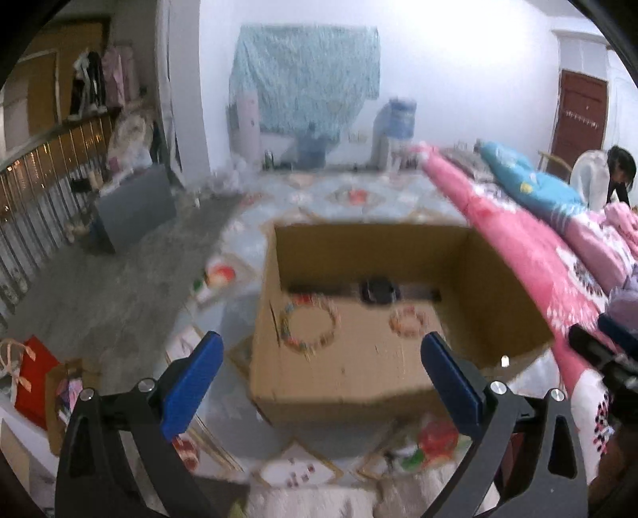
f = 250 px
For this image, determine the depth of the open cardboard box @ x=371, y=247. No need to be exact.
0.33 meters
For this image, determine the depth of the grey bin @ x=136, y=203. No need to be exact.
1.16 meters
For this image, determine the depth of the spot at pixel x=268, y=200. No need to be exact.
0.59 meters
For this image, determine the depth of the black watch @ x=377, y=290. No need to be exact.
0.35 meters
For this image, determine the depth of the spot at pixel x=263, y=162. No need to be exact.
2.11 meters
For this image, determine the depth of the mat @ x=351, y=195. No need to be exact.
0.62 meters
